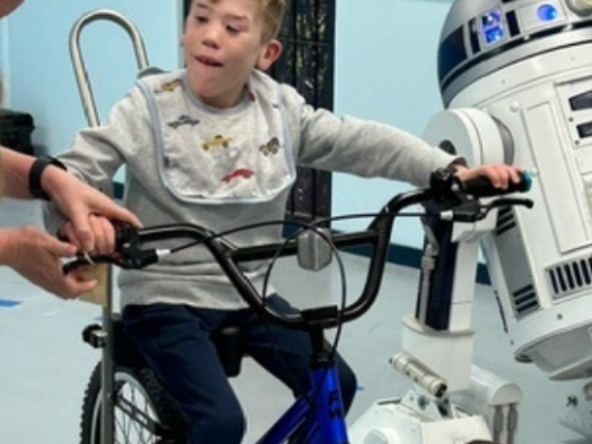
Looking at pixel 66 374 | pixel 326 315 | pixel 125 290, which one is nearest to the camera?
pixel 326 315

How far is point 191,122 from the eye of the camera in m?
2.57

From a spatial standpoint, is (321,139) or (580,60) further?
(580,60)

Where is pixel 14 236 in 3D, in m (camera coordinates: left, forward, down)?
(0.40, 1.95, 0.02)

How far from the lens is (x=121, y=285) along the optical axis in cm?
256

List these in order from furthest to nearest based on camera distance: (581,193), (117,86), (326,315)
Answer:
(117,86)
(581,193)
(326,315)

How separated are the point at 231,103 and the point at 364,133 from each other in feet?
0.85

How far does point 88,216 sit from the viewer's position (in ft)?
6.66

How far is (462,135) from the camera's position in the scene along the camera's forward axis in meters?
3.15

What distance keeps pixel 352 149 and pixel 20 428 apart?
1.61 meters

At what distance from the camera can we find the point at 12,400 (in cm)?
402

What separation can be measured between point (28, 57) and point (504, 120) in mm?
4736

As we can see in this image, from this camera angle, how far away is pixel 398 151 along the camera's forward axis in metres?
2.61

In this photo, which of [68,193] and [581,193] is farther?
[581,193]

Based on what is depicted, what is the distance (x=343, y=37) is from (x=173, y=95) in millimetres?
3177

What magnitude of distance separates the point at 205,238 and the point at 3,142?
5.43m

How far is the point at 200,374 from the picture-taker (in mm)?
2421

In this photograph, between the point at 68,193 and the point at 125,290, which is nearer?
the point at 68,193

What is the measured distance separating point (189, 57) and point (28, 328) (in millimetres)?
2364

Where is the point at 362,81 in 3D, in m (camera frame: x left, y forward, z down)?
(-0.27, 5.65, -0.57)

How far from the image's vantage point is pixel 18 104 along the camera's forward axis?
763 cm

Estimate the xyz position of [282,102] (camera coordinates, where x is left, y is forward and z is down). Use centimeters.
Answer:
(3, 268, -23)

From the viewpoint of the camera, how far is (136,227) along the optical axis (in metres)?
2.00
